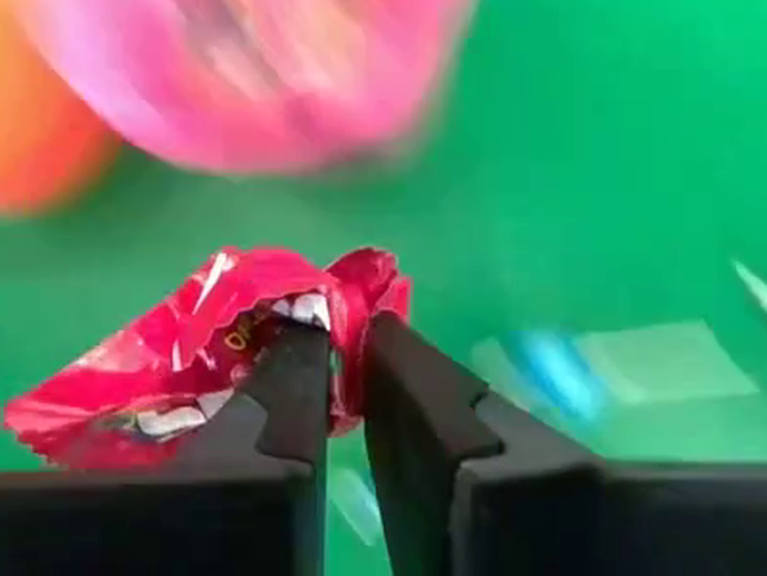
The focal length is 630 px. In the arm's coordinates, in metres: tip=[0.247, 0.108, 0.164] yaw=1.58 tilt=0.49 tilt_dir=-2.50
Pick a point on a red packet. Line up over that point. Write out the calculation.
Red packet: at (198, 363)
Where the gripper would land: (438, 288)
Gap right in the picture ≈ -0.024 m
Gap up in the picture ≈ -0.003 m
Picture right, in the arm's axes = (cos(yaw), sin(yaw)) = (cos(1.58), sin(1.58)) = (-0.009, 1.000)
Picture up, in the arm's axes = (-sin(yaw), cos(yaw)) = (-1.000, -0.009)
Move = gap right × picture right + gap up × picture up = -0.024 × (-0.009, 1.000) + (-0.003) × (-1.000, -0.009) = (0.003, -0.024) m
New position = tip + move = (0.247, 0.108) + (0.003, -0.024) = (0.250, 0.084) m
Length of the move = √(0.003² + (-0.024)²) = 0.024 m
Lined up before the move (within 0.02 m)? 0.024 ≥ 0.02, so no
